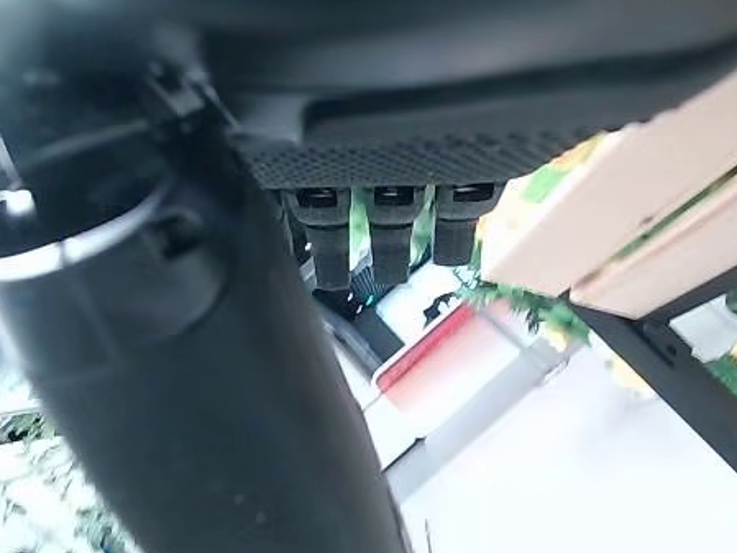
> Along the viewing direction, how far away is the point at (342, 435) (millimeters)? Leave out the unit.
71
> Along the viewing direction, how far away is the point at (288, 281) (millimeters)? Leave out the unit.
64
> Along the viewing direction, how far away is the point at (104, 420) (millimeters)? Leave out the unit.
54
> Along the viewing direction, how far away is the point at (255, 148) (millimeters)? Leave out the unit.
64
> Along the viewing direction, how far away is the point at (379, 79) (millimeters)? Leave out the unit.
51
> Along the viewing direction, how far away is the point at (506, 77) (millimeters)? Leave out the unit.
51
